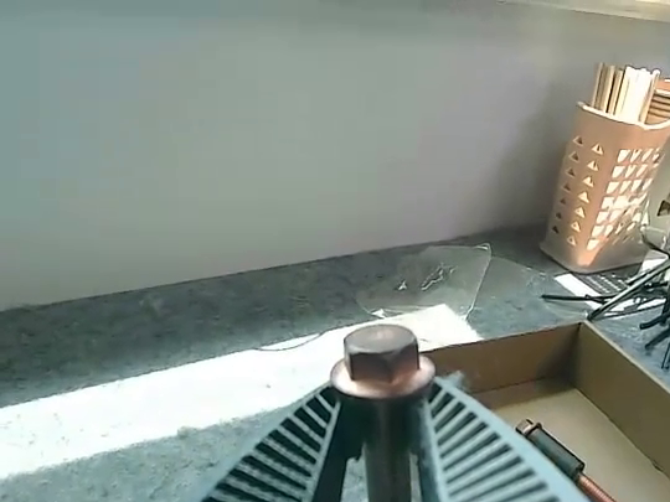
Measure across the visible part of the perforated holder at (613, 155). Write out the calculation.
True size ≈ 15.2 cm
Edges: (587, 272), (626, 123)
Apparent size = √((626 − 587)² + (272 − 123)²) = 154 px
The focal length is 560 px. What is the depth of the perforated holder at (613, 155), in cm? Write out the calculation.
Distance = focal length × true size ÷ apparent size = 560 × 15.2 ÷ 154 = 55.3 cm
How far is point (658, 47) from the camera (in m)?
0.633
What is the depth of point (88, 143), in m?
0.391
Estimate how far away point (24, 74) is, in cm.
35.2
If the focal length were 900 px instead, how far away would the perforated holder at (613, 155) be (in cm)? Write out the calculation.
Distance = focal length × true size ÷ apparent size = 900 × 15.2 ÷ 154 = 88.8 cm
